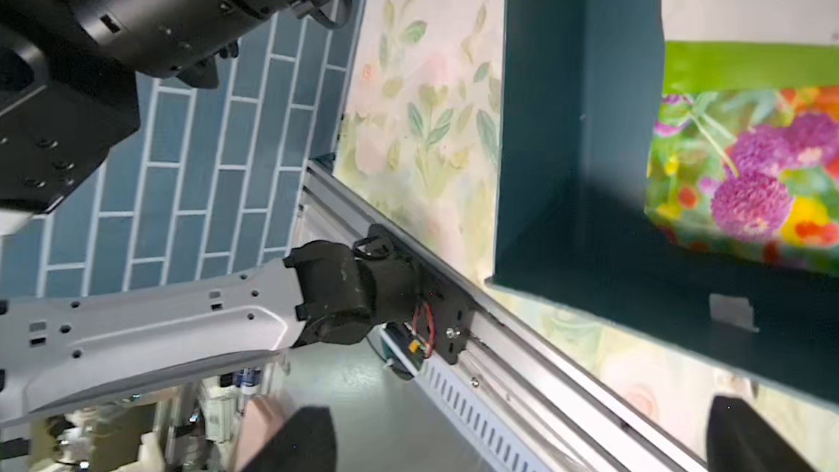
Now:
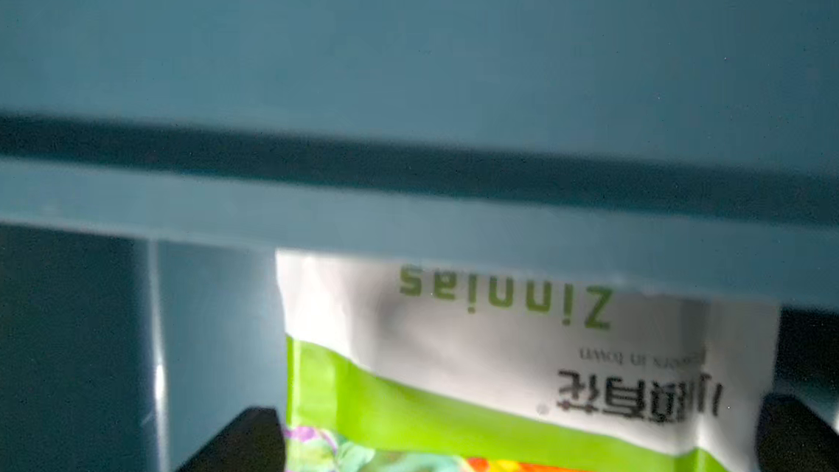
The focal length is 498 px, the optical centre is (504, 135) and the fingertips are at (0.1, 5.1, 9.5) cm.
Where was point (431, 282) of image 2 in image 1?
out of view
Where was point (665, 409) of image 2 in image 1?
out of view
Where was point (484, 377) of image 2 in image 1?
[793, 23]
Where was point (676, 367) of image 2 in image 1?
out of view
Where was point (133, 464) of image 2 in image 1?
[572, 148]
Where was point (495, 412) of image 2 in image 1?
[800, 46]
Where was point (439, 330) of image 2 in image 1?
[763, 0]
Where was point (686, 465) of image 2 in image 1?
out of view
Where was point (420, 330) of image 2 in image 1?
[750, 4]
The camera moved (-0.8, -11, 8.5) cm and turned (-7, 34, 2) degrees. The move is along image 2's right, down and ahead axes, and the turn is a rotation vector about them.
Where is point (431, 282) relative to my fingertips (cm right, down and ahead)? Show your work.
Match in image 1: out of view, so can't triangulate
Depth by eye: about 10.8 cm
Right of the camera: about -1.6 cm
Down from the camera: about 3.0 cm
Offset = (right, down, depth) - fingertips = (-1.6, 3.0, 10.8) - (0.1, 5.1, 9.5) = (-1.7, -2.1, 1.3) cm
Between the fingers? no
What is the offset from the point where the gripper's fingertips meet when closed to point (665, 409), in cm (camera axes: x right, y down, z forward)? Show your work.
Match in image 1: out of view, so can't triangulate
Depth by eye: about 10.4 cm
Right of the camera: about 3.3 cm
Down from the camera: about 5.3 cm
Offset = (right, down, depth) - fingertips = (3.3, 5.3, 10.4) - (0.1, 5.1, 9.5) = (3.2, 0.2, 0.9) cm
Between the fingers? maybe
